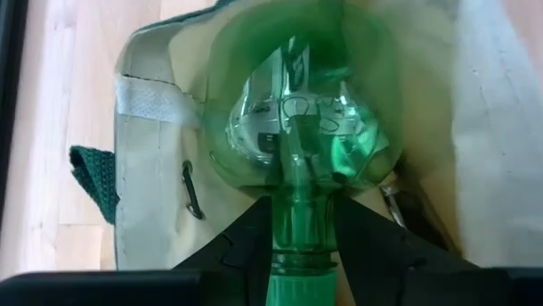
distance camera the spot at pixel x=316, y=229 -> Around 3.8 in.
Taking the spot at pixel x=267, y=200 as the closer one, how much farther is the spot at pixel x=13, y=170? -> Around 6.0 in.
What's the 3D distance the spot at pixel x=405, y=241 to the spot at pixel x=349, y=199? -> Around 1.3 in.
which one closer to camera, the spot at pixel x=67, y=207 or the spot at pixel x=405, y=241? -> The spot at pixel x=405, y=241.
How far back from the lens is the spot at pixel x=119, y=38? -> Around 9.6 in.
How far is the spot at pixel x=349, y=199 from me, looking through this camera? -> Around 3.9 in.
